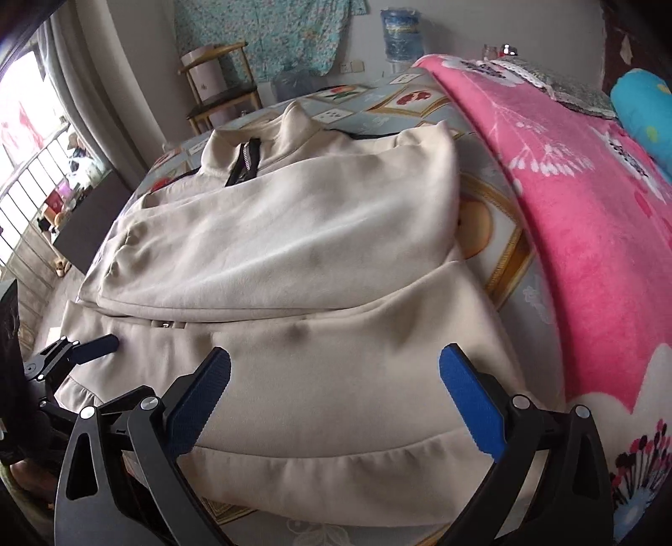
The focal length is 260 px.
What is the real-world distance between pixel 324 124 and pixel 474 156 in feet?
0.832

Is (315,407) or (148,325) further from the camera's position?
(148,325)

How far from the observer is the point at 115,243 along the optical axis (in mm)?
264

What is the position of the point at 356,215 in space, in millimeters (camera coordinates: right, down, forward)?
(18, -47, 192)

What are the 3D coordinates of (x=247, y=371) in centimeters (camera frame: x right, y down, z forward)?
(-5.4, 5.9, 14.9)

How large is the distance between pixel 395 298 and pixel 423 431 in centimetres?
7.5

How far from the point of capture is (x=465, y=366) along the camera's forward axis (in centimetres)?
8.9

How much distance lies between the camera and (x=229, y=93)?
1120 millimetres

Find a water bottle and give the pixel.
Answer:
(400,33)

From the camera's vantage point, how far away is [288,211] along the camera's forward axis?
0.711 ft

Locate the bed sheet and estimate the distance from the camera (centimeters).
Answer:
(487,234), 17.0 centimeters

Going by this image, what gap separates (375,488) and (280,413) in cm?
7.0

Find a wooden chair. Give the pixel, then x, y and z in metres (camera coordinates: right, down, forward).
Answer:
(222,84), at (-0.786, -1.368, 1.326)

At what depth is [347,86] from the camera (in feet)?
1.604

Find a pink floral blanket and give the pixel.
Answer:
[579, 219]

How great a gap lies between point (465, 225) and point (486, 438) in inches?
6.37

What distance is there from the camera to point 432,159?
21.0 centimetres

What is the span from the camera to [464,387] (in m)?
0.085

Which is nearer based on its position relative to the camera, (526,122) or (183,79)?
(526,122)

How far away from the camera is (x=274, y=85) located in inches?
53.96
